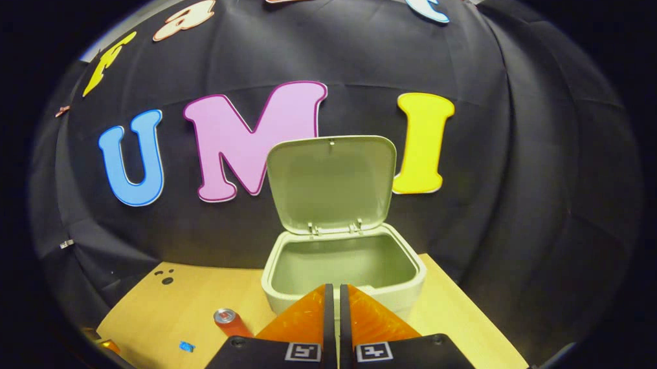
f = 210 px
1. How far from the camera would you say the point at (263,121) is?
Approx. 429 mm.
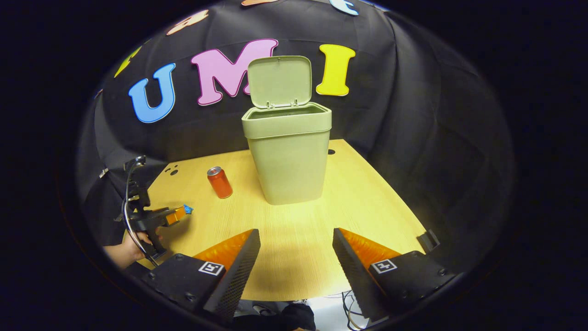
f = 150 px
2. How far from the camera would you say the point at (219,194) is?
Approx. 449 mm.
